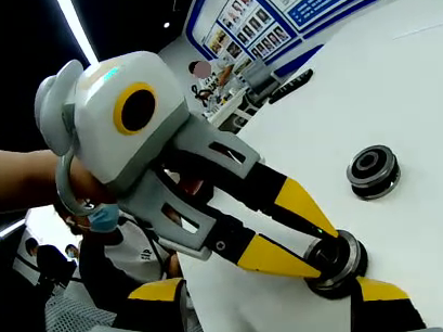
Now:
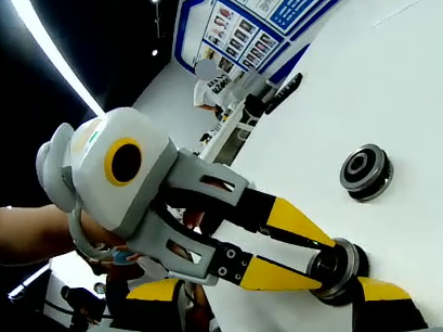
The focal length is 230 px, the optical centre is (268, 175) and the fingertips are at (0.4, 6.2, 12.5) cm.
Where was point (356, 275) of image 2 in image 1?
[355, 271]
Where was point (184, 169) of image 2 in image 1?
[194, 132]
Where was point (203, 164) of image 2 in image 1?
[214, 130]
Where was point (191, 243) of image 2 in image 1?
[189, 210]
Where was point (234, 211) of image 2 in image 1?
[240, 184]
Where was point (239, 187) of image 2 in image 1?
[250, 160]
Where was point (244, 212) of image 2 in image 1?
[250, 187]
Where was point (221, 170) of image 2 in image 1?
[233, 140]
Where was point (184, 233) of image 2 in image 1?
[183, 199]
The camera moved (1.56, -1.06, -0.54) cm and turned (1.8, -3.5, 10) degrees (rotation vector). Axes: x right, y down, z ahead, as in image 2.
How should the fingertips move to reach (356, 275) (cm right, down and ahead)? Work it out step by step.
Match in image 1: (355, 271)
Lens distortion: large, but it mostly cancels out here
Corrected for the turn = (355, 271) rotated by (-1.8, 3.5, -10) degrees = (389, 264)
Disparity in x = 389 - 356 = 33 px
Pixels from centre = 389 - 268 = 121 px
Depth = (focal length · move right - pixels from centre · move ahead) / disparity = (230 · 1.56 - 121 · (-0.54)) / 33 = (358.8 - (-65.34)) / 33 = 424.14 / 33 = 12.9 cm
Right of the camera ≈ 5.6 cm
Down from the camera ≈ 6.3 cm
Offset = (right, down, depth) - fingertips = (5.6, 6.3, 12.9) - (0.4, 6.2, 12.5) = (5.2, 0.1, 0.4) cm
Between the fingers? no
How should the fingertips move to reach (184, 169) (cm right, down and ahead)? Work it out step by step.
Match in image 1: (194, 132)
Lens distortion: small
Corrected for the turn = (194, 132) rotated by (-1.8, 3.5, -10) degrees = (204, 152)
Disparity in x = 204 - 184 = 20 px
Pixels from centre = 204 - 268 = -64 px
Depth = (focal length · move right - pixels from centre · move ahead) / disparity = (230 · 1.56 - (-64) · (-0.54)) / 20 = (358.8 - 34.56) / 20 = 324.24 / 20 = 16.2 cm
Right of the camera ≈ -6.2 cm
Down from the camera ≈ -0.4 cm
Offset = (right, down, depth) - fingertips = (-6.2, -0.4, 16.2) - (0.4, 6.2, 12.5) = (-6.6, -6.6, 3.7) cm
Between the fingers? no
